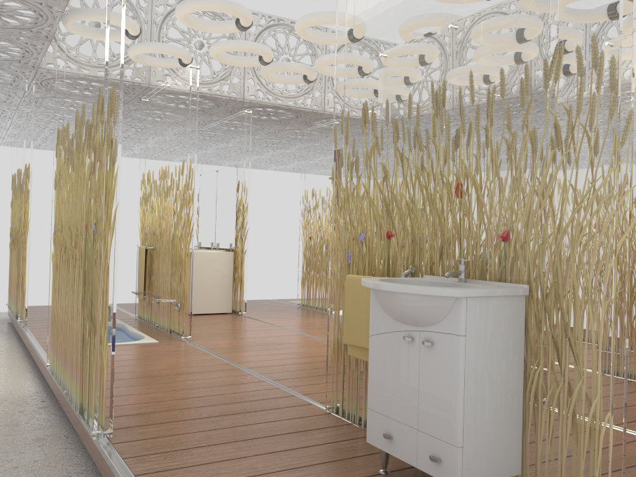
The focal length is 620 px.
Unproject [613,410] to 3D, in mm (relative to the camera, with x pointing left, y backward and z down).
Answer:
(-990, -2058, 576)

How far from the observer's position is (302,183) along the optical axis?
30.0 ft

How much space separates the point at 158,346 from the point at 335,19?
3379 millimetres

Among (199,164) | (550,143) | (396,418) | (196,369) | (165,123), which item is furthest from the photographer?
(199,164)

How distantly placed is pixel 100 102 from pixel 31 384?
268 centimetres

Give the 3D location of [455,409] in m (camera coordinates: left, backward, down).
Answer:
(-0.48, -2.18, 0.60)

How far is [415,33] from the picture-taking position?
292 centimetres

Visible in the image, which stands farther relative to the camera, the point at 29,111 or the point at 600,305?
the point at 29,111

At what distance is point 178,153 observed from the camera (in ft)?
20.0

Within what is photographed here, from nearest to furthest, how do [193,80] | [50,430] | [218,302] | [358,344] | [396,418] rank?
[396,418] → [358,344] → [50,430] → [193,80] → [218,302]

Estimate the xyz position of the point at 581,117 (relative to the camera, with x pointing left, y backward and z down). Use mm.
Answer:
(-906, -2117, -417)

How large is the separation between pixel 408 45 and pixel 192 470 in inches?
84.8

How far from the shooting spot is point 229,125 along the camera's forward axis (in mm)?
8352

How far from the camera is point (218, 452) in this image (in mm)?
2853

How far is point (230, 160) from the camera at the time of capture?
27.1ft

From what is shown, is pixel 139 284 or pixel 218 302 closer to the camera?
pixel 139 284

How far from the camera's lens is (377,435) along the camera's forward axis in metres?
2.58

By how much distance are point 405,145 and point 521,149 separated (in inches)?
28.4

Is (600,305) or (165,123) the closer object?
(600,305)

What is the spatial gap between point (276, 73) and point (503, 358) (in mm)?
6374

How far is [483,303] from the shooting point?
2.21 m

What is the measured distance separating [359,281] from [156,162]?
4327 millimetres

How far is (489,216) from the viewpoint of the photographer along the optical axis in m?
2.48
